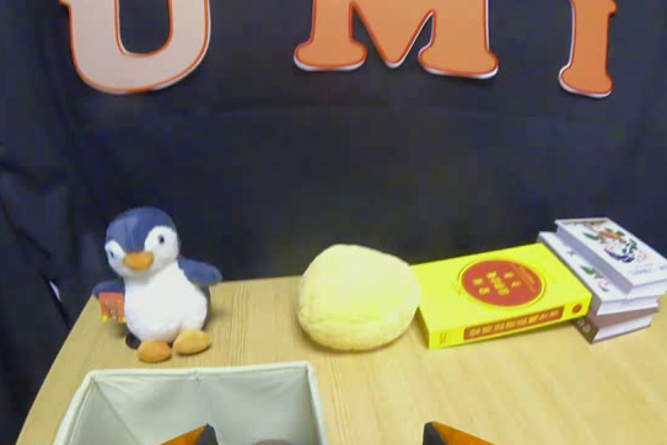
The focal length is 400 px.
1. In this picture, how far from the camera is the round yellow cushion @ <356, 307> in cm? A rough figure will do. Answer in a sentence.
As far as I can tell, the round yellow cushion @ <356, 307> is 50 cm from the camera.
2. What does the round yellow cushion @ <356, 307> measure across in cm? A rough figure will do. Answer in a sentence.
To fit around the round yellow cushion @ <356, 307>, the fingers should spread 16 cm.
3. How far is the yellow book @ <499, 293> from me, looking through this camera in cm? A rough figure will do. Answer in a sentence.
Measured from the camera, the yellow book @ <499, 293> is 57 cm away.
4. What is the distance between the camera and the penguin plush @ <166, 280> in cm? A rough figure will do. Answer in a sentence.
The penguin plush @ <166, 280> lies at roughly 51 cm from the camera.
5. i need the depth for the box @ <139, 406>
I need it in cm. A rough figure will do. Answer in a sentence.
The distance from the camera to the box @ <139, 406> is 31 cm.
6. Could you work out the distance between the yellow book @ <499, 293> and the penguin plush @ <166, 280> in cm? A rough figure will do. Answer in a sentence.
The straight-line distance between the yellow book @ <499, 293> and the penguin plush @ <166, 280> is 48 cm.
